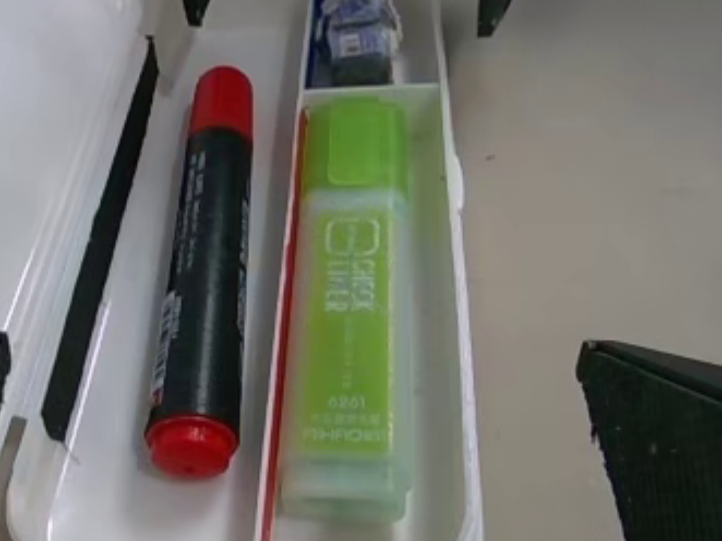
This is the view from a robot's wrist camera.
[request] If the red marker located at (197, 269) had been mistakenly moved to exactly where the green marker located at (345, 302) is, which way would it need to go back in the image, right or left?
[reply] Left.
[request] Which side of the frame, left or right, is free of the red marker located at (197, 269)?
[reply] Right.
